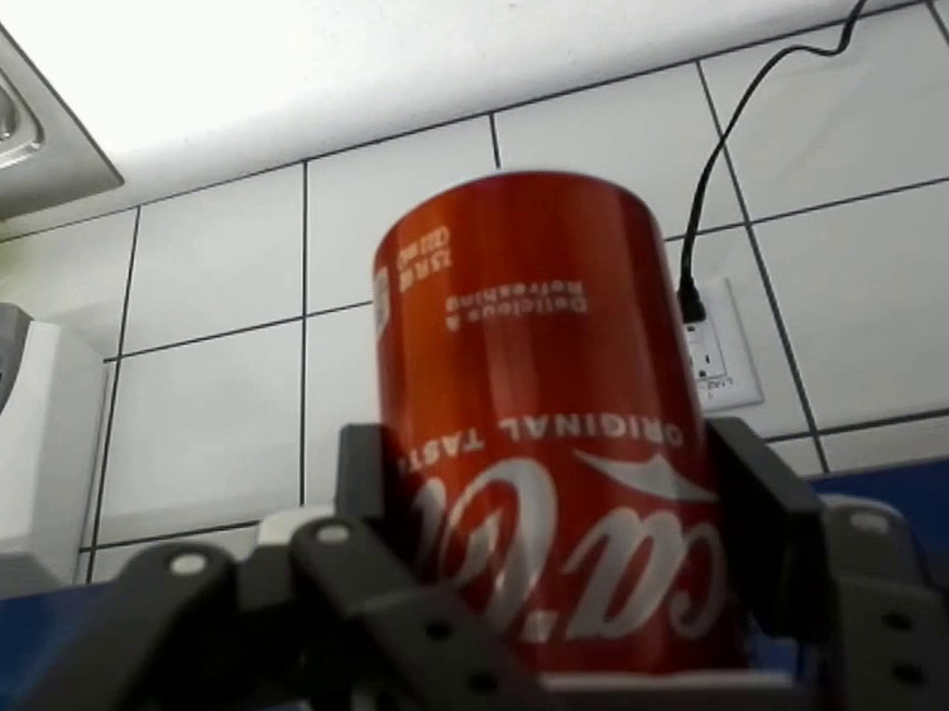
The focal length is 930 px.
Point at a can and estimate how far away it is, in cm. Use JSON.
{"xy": [542, 344], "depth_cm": 14.3}
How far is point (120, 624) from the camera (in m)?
0.105
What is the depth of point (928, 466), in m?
0.317
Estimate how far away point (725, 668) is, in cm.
12.7
